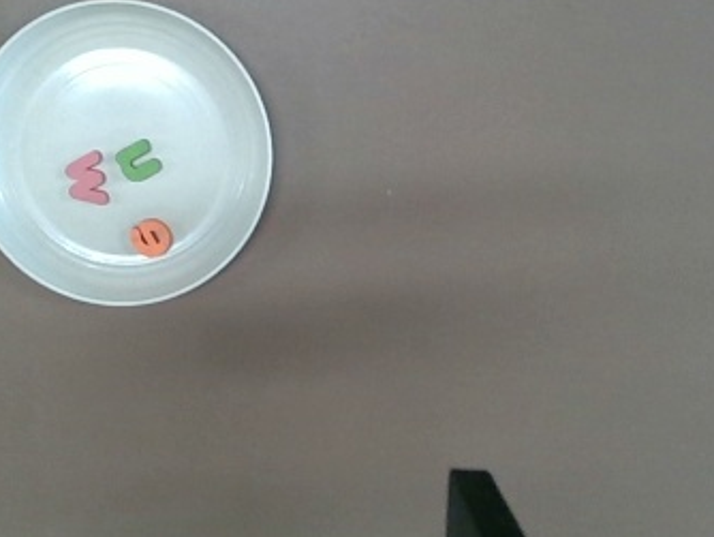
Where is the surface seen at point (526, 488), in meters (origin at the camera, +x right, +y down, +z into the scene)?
(0.118, 0.155, 0.621)

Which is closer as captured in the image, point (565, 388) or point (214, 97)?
point (214, 97)

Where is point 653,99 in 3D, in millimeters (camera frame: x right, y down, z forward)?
(196, -113, 565)

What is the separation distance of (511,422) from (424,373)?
0.237 ft

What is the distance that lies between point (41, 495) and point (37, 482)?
0.010m

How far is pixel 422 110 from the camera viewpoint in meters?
0.550

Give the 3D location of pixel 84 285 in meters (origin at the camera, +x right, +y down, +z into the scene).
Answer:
(-0.181, 0.011, 0.536)

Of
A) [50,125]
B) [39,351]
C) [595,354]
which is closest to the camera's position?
[50,125]

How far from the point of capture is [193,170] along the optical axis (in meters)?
0.539

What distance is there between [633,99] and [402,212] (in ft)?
0.559

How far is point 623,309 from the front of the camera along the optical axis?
59.8 centimetres

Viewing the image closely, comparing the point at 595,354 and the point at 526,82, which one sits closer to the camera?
the point at 526,82

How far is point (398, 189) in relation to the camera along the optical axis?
0.562 m

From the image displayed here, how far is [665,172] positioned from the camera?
577 mm

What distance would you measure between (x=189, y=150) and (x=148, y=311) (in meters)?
0.115

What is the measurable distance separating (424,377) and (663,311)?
0.561ft

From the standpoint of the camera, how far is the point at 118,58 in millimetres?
516

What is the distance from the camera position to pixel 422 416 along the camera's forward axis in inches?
23.69

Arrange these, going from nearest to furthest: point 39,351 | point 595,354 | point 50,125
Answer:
point 50,125
point 39,351
point 595,354

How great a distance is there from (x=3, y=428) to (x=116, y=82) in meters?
0.258

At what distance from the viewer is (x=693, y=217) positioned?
0.587 meters

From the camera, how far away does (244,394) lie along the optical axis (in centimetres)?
58.5

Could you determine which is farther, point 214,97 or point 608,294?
point 608,294
